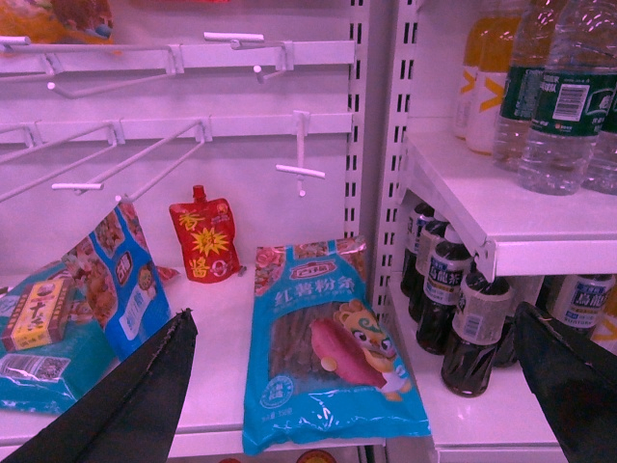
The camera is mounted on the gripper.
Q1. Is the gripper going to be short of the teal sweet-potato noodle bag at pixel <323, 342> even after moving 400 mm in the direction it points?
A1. No

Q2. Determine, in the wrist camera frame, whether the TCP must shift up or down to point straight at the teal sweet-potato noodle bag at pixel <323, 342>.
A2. Go down.

